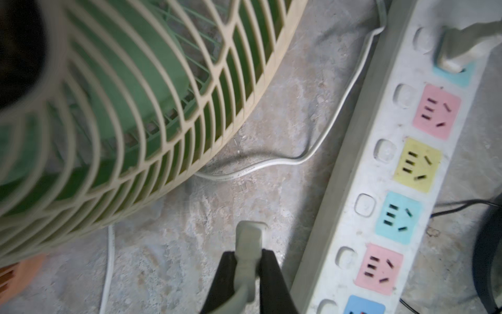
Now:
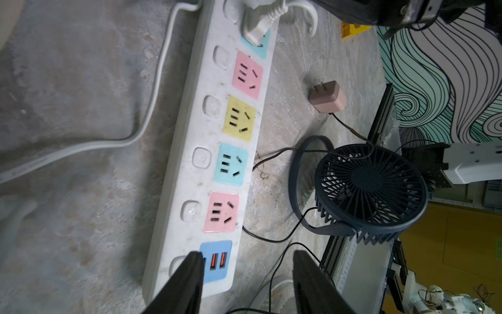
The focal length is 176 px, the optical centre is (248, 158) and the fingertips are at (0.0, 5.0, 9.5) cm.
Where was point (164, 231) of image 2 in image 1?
[318, 269]
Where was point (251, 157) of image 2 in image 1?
[426, 212]
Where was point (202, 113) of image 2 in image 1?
[372, 158]
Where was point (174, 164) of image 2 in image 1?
[334, 206]
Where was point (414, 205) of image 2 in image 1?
out of view
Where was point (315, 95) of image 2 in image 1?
out of view
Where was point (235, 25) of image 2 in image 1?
[426, 55]
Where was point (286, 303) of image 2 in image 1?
out of view
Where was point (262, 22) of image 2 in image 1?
[482, 45]
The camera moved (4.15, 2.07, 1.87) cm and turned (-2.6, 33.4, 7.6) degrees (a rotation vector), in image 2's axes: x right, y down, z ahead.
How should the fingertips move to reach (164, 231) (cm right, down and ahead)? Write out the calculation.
In image 1: (318, 269)
Lens distortion: small
Without the rotation = (318, 269) rotated by (2.6, -33.4, -7.6) degrees = (224, 248)
Shift in x = 224 - 164 = 60 px
Pixels from centre = 224 - 248 = -24 px
Depth = (focal length · move right - pixels from centre · move ahead) / shift = (176 · 4.15 - (-24) · 1.87) / 60 = (730.4 - (-44.88)) / 60 = 775.28 / 60 = 12.9 cm
Right of the camera ≈ -6.2 cm
Down from the camera ≈ 5.0 cm
Offset = (right, down, depth) - fingertips = (-6.2, 5.0, 12.9) - (0.0, 5.0, 9.5) = (-6.2, 0.0, 3.4) cm
Between the fingers? no
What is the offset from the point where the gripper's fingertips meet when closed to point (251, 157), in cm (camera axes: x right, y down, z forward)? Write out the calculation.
In image 1: (426, 212)
Lens distortion: small
Without the rotation = (426, 212) rotated by (2.6, -33.4, -7.6) degrees = (288, 178)
Shift in x = 288 - 251 = 37 px
Pixels from centre = 288 - 248 = 40 px
Depth = (focal length · move right - pixels from centre · move ahead) / shift = (176 · 4.15 - 40 · 1.87) / 37 = (730.4 - 74.8) / 37 = 655.6 / 37 = 17.7 cm
Right of the camera = (x - centre x) · depth / focal length = (251 - 248) · 17.7 / 176 = 0.3 cm
Down from the camera = (y - centre y) · depth / focal length = (157 - 158) · 17.7 / 176 = -0.1 cm
Offset = (right, down, depth) - fingertips = (0.3, -0.1, 17.7) - (0.0, 5.0, 9.5) = (0.3, -5.1, 8.2) cm
Between the fingers? no
